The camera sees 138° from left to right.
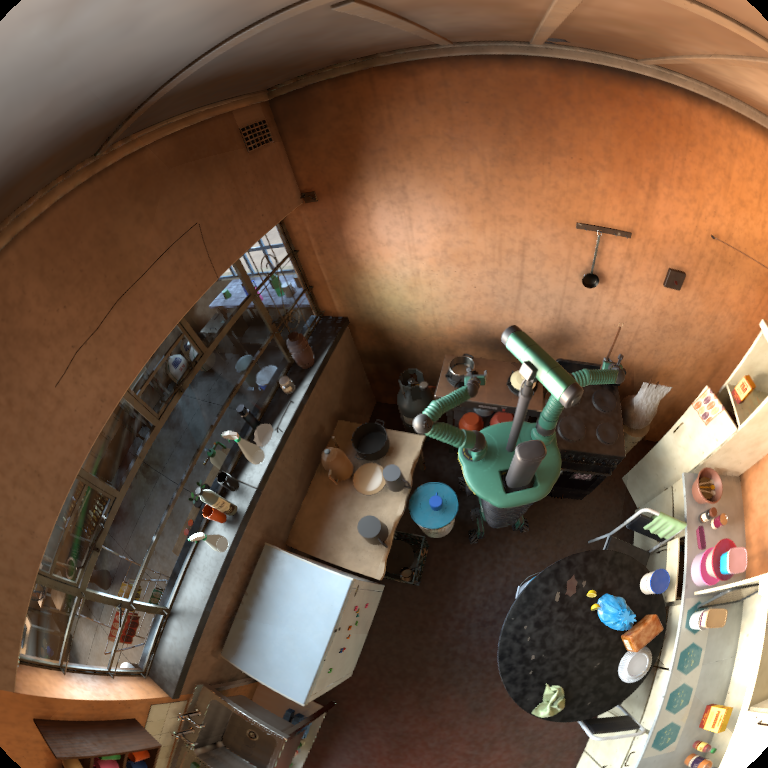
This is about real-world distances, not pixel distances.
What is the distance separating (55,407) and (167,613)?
4.219ft

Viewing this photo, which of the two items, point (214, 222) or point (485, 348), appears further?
point (485, 348)

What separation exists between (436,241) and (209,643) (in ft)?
8.763

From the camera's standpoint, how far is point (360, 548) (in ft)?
6.000

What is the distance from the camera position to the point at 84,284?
659mm

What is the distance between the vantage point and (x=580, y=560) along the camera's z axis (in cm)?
134.1

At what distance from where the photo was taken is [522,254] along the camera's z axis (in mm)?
1517

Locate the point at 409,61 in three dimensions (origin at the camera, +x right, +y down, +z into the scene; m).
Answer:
(0.111, -1.402, 0.873)

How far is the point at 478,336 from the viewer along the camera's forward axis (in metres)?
2.112

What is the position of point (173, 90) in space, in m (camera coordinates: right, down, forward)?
(-0.533, -0.743, 0.427)

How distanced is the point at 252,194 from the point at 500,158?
1195mm

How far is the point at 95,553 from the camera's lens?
0.829 m

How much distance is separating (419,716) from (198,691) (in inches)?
60.06

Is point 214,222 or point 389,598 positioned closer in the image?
point 214,222

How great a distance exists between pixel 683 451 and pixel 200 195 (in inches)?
116.43

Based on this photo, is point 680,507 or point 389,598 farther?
point 389,598

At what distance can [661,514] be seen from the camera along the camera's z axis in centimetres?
122.0

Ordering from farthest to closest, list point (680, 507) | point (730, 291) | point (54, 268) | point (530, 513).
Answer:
1. point (530, 513)
2. point (680, 507)
3. point (730, 291)
4. point (54, 268)

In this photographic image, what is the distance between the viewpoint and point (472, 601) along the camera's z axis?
192.1 centimetres

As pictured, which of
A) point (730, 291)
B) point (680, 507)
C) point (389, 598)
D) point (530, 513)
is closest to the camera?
point (730, 291)

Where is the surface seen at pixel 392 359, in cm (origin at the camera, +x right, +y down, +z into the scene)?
(7.0, -20.2, 262.0)

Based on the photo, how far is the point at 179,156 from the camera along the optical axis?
0.844 metres

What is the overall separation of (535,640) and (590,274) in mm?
1980
